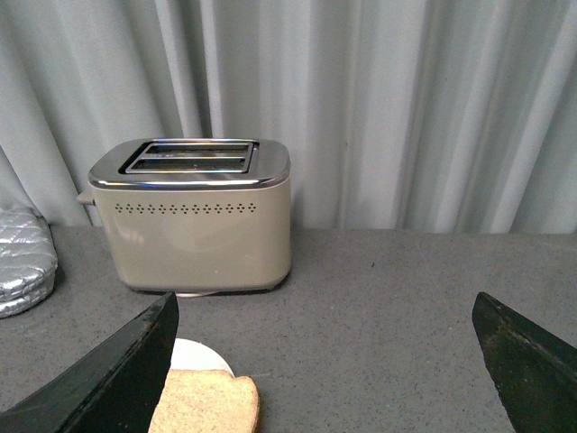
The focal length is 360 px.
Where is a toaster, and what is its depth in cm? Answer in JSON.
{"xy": [195, 211], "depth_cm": 43.1}
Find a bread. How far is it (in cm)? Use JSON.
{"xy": [207, 400], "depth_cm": 34.8}
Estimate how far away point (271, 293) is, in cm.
51.7
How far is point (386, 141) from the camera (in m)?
0.59
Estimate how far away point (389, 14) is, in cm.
49.7
